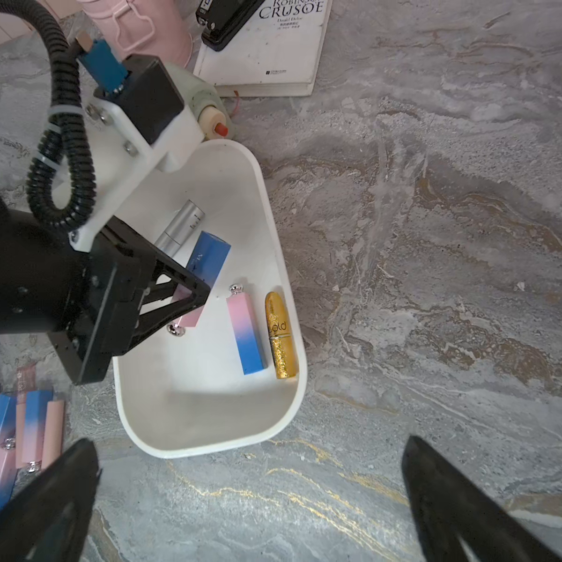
To line the gripper up with the pink-and-blue lipstick near x=207, y=262, it needs to move 42mm left.
